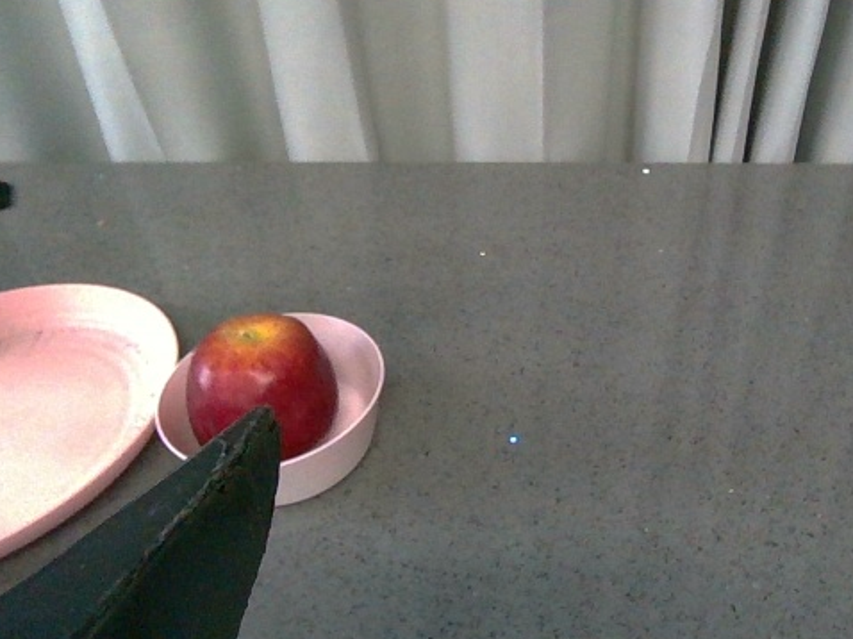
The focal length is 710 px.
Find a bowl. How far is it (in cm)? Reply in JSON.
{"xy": [354, 352], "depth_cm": 41.9}
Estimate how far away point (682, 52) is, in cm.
64.1
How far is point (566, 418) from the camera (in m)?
0.42
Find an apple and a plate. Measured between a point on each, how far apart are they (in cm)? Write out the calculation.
Apple: pixel (261, 357), depth ≈ 35.3 cm
Plate: pixel (56, 370), depth ≈ 44.8 cm
Difference in the image plane ≈ 16.7 cm
Depth difference = 44.8 - 35.3 = 9.5 cm
Straight-line distance = √(difference in the image plane² + depth difference²) = √(16.7² + 9.5²) = 19.2 cm
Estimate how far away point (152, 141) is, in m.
0.71
